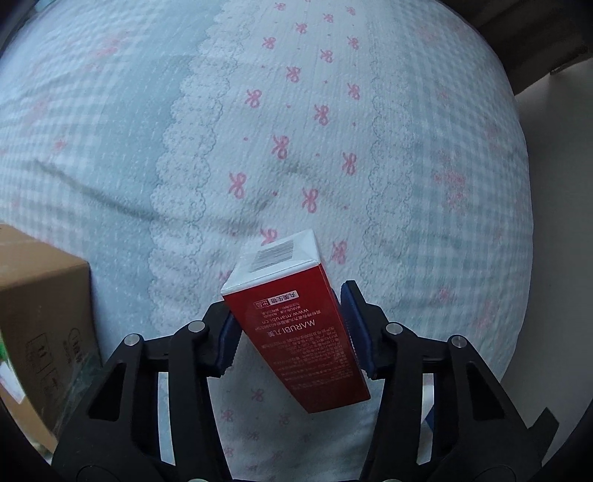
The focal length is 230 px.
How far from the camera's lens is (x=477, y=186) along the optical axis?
221mm

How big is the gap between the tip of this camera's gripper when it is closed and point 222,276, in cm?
6.5

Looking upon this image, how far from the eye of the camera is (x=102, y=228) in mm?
141

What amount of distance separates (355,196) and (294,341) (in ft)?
0.429

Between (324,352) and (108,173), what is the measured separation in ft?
0.694

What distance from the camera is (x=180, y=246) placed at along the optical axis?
157 mm

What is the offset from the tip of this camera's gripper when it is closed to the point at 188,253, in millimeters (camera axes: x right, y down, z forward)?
(-83, -17, 28)

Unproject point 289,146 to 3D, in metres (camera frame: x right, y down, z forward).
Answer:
(-0.006, -0.068, 0.175)

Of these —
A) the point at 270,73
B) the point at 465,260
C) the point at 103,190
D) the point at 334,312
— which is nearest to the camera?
the point at 334,312

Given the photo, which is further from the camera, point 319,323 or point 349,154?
point 349,154

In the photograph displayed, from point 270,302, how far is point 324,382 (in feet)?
0.190

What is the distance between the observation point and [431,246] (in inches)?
7.91

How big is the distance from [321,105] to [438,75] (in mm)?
208

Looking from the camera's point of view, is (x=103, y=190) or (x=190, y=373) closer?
(x=190, y=373)

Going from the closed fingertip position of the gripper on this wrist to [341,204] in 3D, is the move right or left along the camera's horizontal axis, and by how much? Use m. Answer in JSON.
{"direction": "right", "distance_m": 0.036}

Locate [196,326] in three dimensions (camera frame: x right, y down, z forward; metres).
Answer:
(-0.039, 0.038, 0.077)

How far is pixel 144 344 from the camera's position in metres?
0.068

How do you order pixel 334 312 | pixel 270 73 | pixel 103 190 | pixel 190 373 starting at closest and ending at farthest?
pixel 190 373, pixel 334 312, pixel 103 190, pixel 270 73

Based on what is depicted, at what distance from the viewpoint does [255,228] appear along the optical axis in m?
0.169

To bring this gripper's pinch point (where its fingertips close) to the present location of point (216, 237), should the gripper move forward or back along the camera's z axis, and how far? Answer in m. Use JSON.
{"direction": "forward", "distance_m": 0.032}

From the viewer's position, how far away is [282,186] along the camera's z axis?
17.4cm

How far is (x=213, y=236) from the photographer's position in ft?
0.532

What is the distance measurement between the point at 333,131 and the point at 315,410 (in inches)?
8.30

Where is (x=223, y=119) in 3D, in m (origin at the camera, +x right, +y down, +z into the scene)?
(-0.061, -0.091, 0.163)

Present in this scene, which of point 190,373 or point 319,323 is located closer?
point 190,373

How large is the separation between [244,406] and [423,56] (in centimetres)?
47.4

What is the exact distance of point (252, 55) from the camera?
168 millimetres
